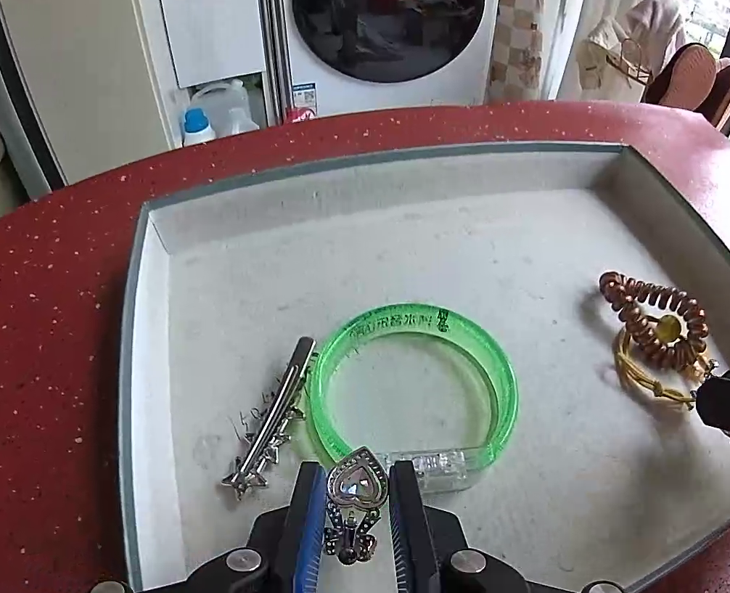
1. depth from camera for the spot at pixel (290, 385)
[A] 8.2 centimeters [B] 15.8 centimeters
B
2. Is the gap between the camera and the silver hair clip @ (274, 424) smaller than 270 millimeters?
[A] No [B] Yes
B
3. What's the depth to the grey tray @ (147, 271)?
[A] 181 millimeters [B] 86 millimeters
A
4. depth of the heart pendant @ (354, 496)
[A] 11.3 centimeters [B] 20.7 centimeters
A
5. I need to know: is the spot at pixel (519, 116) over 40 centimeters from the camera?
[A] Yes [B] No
B
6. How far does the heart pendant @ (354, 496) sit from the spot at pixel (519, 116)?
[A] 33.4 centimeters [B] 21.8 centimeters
A
